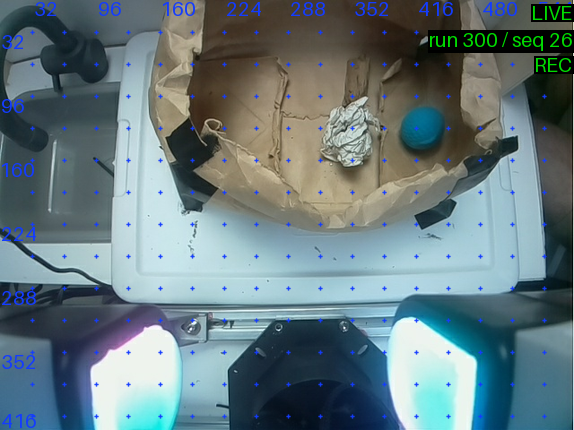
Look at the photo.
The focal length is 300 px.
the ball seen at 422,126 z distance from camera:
268 mm
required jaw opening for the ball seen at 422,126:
40 mm
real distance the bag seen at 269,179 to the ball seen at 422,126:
178 mm
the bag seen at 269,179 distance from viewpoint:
179 mm
